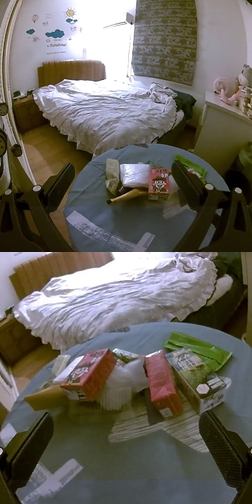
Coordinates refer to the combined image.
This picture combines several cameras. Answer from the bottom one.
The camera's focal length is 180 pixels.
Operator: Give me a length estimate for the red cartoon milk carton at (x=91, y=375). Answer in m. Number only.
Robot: 0.096
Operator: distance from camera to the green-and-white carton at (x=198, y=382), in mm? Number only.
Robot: 244
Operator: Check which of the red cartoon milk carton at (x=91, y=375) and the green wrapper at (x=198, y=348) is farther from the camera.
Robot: green wrapper
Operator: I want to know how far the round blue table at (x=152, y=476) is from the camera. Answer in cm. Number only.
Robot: 19.6
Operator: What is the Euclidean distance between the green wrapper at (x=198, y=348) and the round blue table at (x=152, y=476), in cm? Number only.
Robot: 25.5
